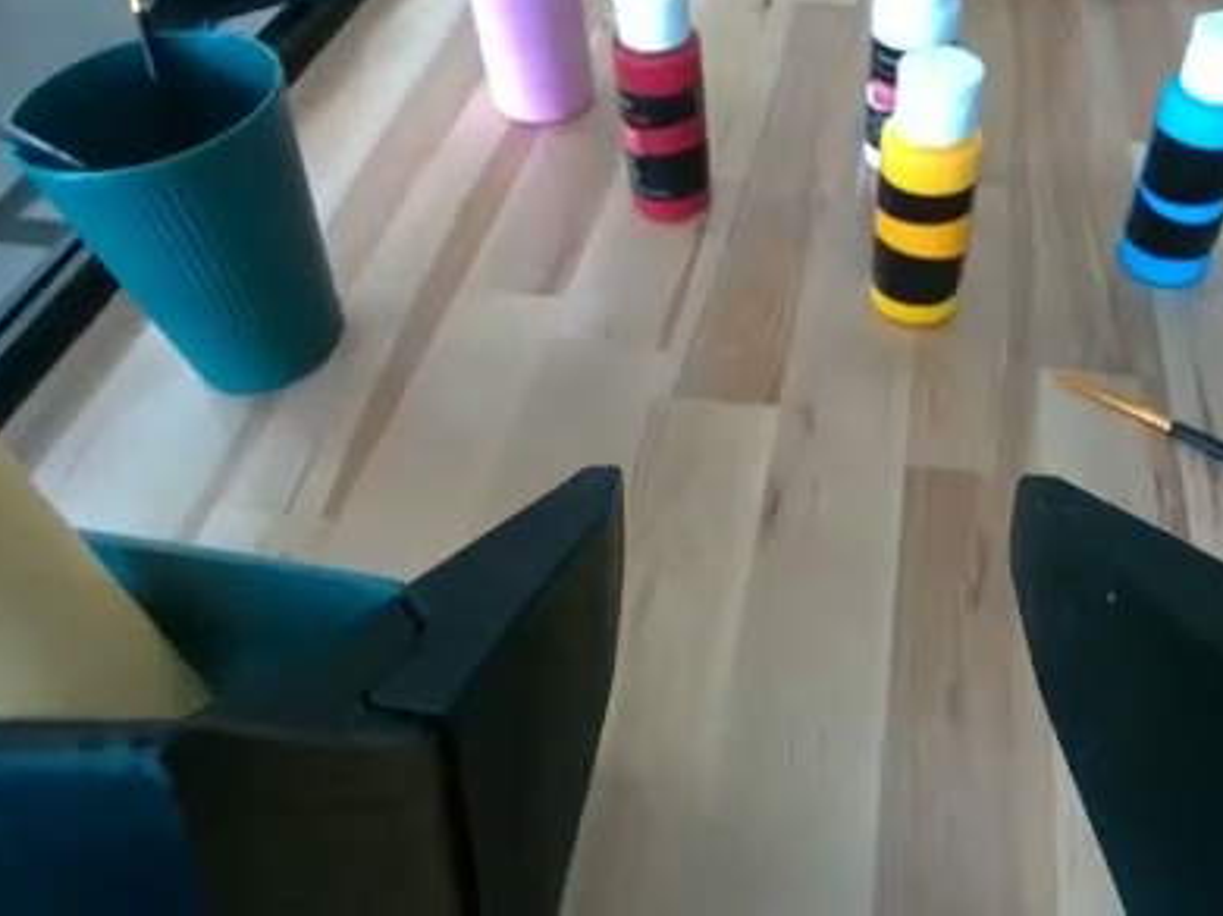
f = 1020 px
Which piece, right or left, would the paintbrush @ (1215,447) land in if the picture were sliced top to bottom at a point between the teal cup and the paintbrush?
Right
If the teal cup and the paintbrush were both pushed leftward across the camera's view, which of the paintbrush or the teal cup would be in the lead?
The teal cup
